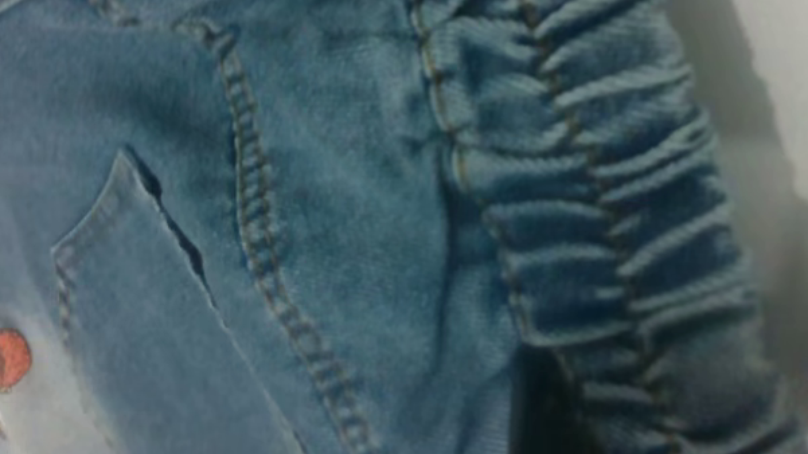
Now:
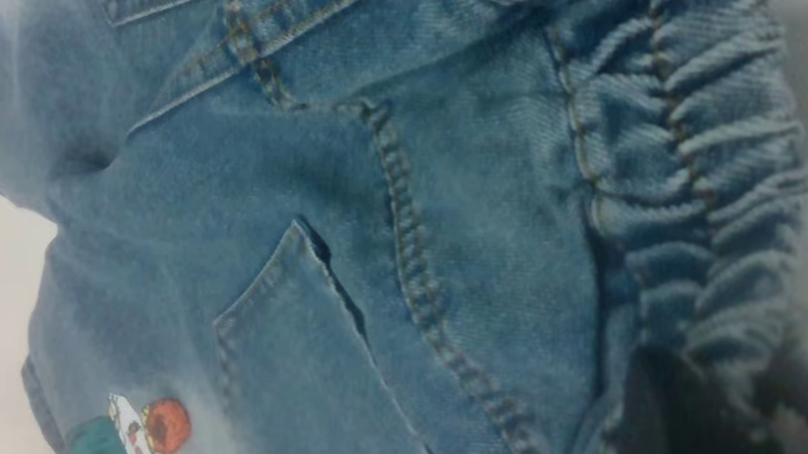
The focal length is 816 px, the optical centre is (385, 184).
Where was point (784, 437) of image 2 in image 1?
on the gripper
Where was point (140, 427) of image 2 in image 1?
out of view
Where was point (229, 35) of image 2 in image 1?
out of view
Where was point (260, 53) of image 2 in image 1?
out of view
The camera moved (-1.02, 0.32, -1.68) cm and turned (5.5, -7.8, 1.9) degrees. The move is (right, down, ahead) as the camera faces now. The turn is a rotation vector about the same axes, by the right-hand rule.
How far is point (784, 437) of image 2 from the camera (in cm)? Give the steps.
Match in image 1: it moves with the camera, so can't triangulate
Depth ≈ 10.8 cm
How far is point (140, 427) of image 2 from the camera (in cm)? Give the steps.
Match in image 1: out of view, so can't triangulate
Depth ≈ 40.8 cm
